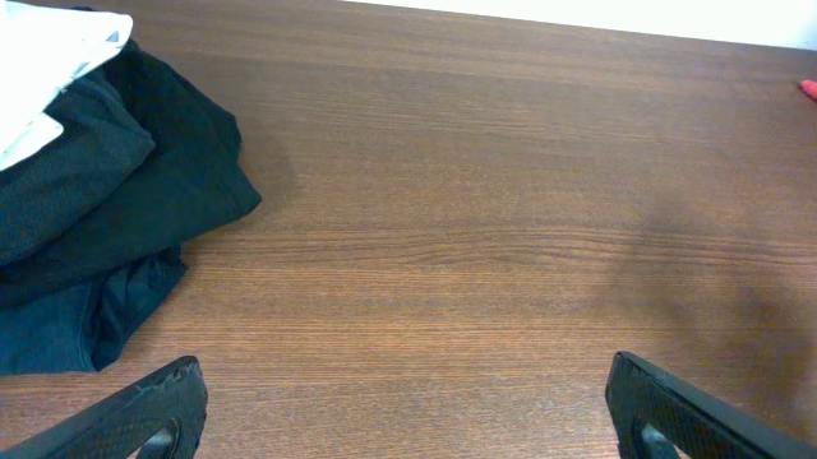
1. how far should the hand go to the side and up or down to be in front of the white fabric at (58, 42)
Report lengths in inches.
Adjust 9.7 inches left and 2.5 inches up.
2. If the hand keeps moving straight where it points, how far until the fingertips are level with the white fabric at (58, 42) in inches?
That'd be 9.6 inches.
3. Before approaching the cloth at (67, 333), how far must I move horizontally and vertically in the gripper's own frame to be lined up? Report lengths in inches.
Move 8.5 inches left and 3.9 inches down.
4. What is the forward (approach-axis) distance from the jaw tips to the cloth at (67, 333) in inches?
5.2 inches ahead.
